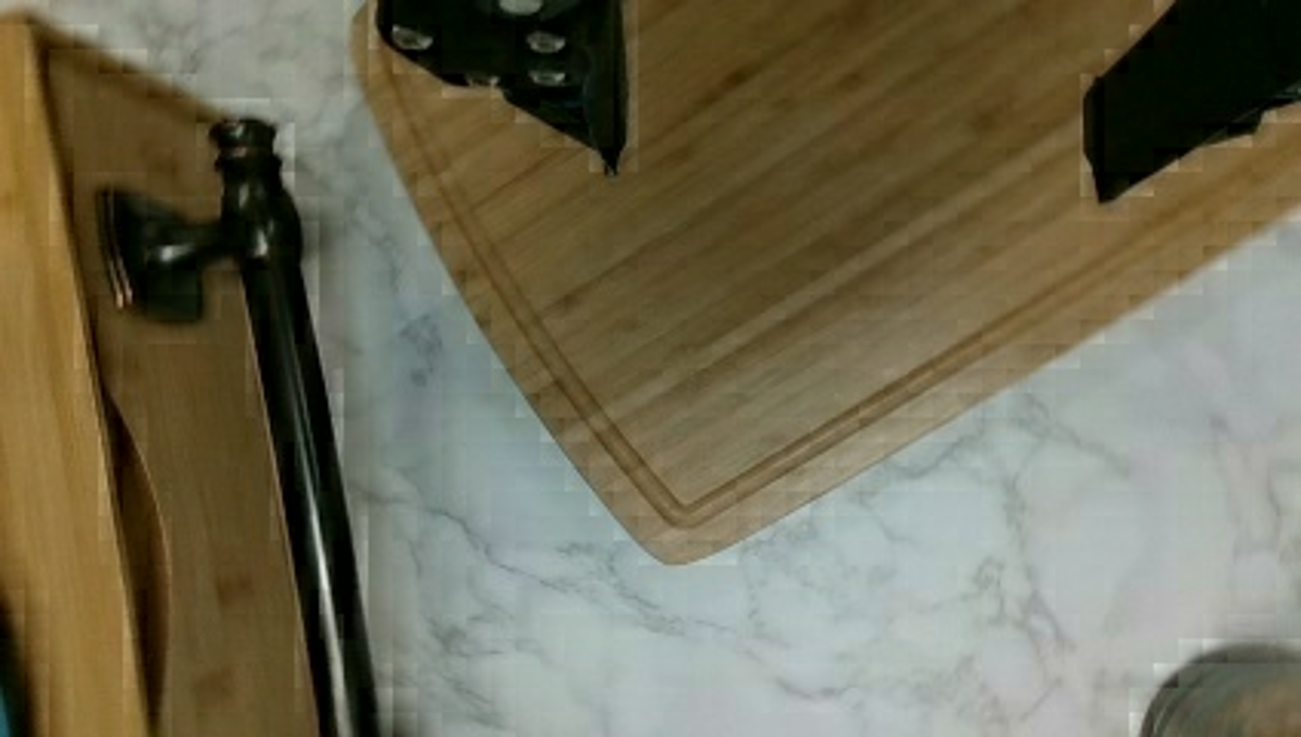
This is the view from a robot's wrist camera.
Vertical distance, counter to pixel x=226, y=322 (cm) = 5
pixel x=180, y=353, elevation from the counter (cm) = 8
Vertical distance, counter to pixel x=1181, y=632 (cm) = 0
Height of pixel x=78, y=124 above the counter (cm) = 11
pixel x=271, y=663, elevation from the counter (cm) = 5
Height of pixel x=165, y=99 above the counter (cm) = 6
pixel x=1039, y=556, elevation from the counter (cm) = 0
